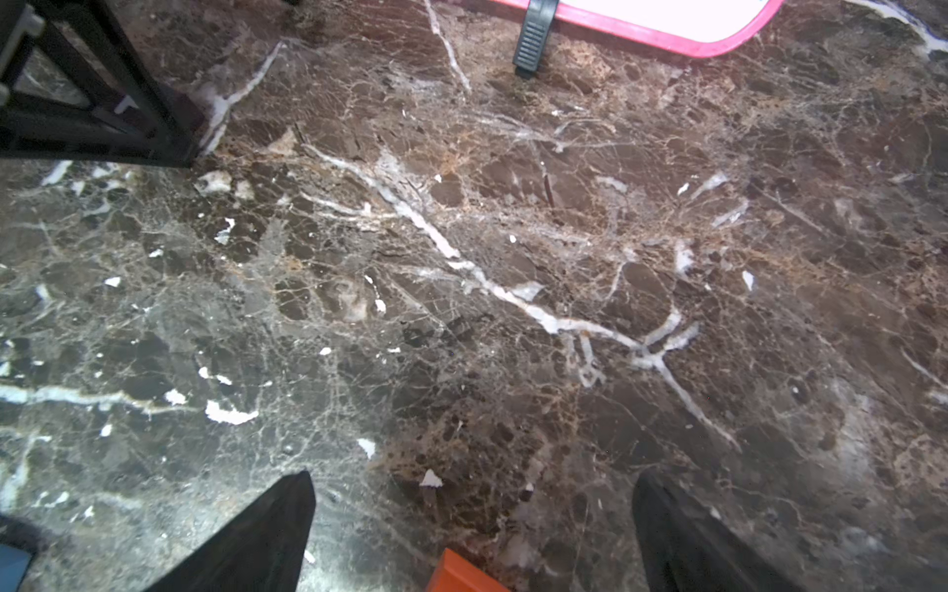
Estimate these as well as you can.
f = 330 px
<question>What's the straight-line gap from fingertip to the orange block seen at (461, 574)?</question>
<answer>4.0 centimetres.</answer>
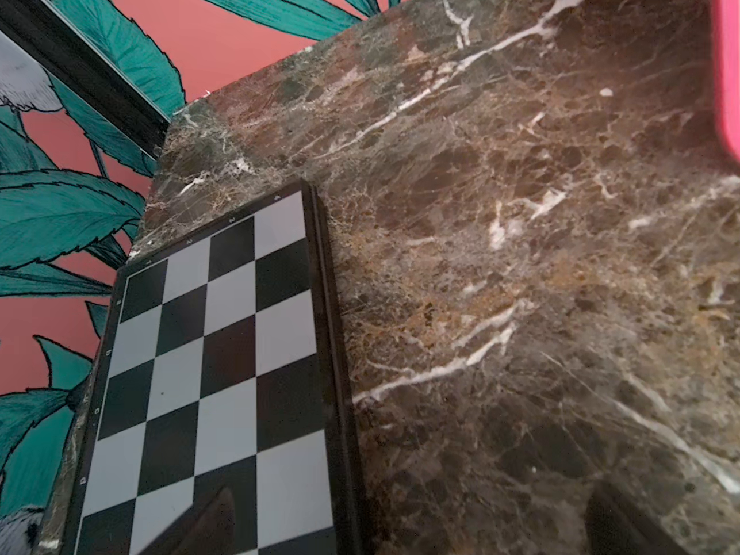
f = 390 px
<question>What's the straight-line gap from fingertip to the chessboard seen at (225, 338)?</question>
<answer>13.8 centimetres.</answer>
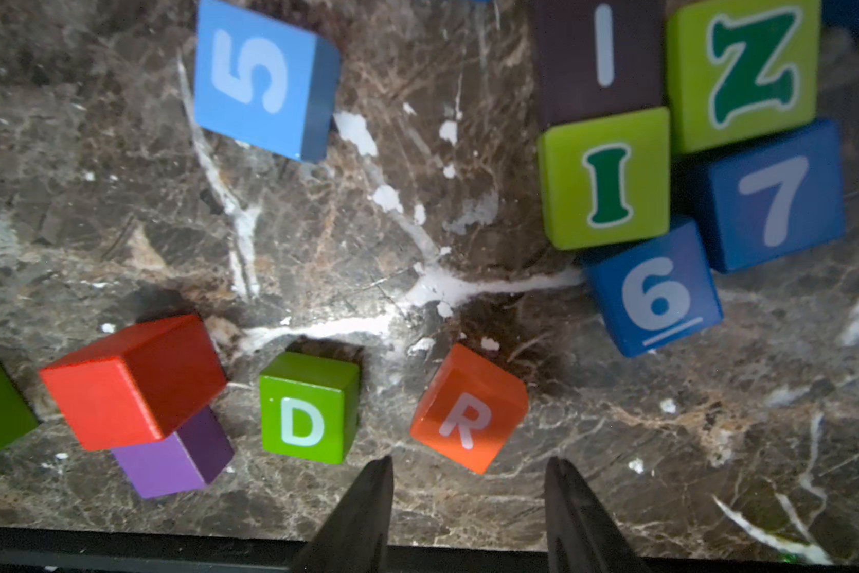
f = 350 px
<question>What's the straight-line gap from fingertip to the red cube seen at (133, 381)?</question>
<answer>10.1 centimetres.</answer>
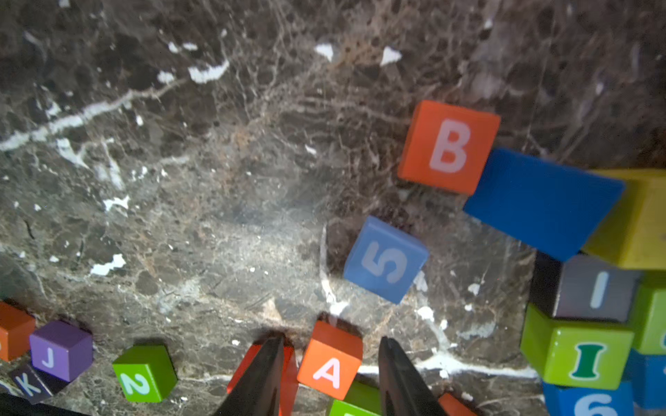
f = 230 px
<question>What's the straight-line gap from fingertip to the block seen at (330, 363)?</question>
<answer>4.3 centimetres.</answer>
